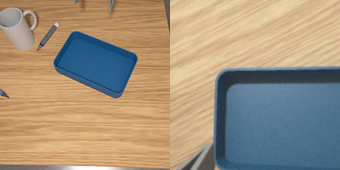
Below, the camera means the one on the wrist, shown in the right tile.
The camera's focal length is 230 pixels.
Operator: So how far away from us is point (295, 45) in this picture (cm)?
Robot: 32.8 centimetres.
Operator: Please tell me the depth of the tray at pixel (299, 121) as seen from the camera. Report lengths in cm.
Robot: 31.4 centimetres.
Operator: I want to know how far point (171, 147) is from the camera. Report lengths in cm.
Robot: 35.3 centimetres.
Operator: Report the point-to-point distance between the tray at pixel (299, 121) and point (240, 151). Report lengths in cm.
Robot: 9.7 centimetres.
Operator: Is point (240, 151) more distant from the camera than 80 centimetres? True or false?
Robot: False.
